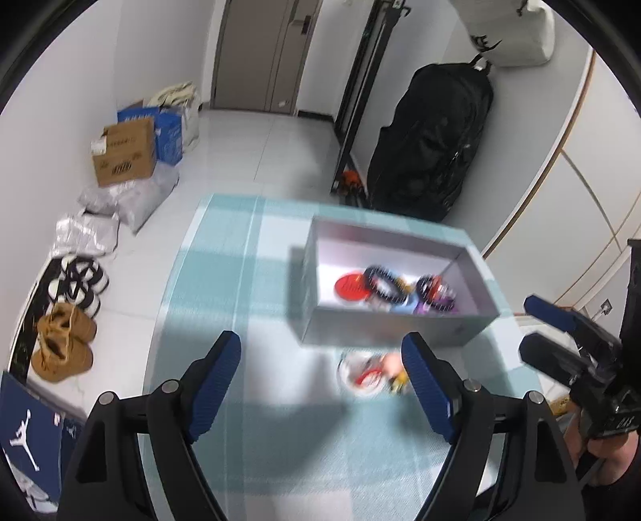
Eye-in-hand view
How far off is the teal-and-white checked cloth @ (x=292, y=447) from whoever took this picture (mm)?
About 142 mm.
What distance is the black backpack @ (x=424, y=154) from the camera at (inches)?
Around 17.3 in.
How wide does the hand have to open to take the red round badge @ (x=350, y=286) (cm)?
My estimate is 2.8 cm.
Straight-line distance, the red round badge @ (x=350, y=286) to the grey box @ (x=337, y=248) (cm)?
Somewhere around 4.0 cm.
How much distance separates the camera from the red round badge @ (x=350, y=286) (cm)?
24.2 cm.
